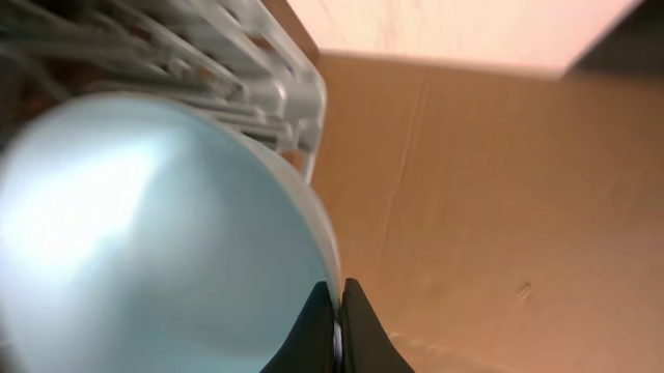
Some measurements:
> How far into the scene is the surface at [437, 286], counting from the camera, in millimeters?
Looks like 465 mm.
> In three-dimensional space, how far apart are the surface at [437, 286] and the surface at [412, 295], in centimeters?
It comes to 3.7 cm.
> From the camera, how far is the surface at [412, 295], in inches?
Close to 18.6 in.
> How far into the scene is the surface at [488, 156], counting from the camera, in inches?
Roughly 18.2 in from the viewpoint.
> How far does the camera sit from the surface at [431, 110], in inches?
I'd say 19.3 in.
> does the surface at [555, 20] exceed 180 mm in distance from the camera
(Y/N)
Y
